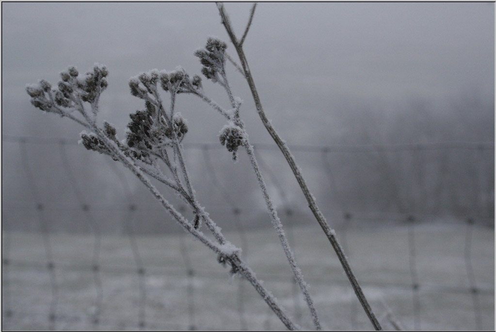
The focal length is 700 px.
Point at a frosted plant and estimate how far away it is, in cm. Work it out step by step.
Location: (154, 147)
Endpoints: (73, 67), (319, 325)
Span in the image = sqrt((319 - 73)^2 + (325 - 67)^2) = 356 px
True span: about 19.9 cm
Distance = focal length * true span / span in the image = 700 * 19.9 / 356 = 39.1 cm
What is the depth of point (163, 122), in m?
0.397
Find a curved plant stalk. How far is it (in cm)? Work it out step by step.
Location: (240, 139)
Endpoints: (207, 41), (318, 329)
Span in the image = sqrt((318 - 207)^2 + (329 - 41)^2) = 309 px
True span: about 17.5 cm
Distance = focal length * true span / span in the image = 700 * 17.5 / 309 = 39.6 cm
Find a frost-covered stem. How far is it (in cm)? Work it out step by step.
Location: (201, 236)
Endpoints: (94, 129), (298, 327)
Span in the image = sqrt((298 - 94)^2 + (327 - 129)^2) = 284 px
True span: about 15.1 cm
Distance = focal length * true span / span in the image = 700 * 15.1 / 284 = 37.2 cm
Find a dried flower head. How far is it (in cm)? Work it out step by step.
Location: (212, 58)
Endpoints: (210, 79), (215, 38)
Span in the image = sqrt((215 - 210)^2 + (79 - 38)^2) = 41 px
True span: about 2.4 cm
Distance = focal length * true span / span in the image = 700 * 2.4 / 41 = 41.0 cm
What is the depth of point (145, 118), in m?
0.393
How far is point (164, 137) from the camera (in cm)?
39.3
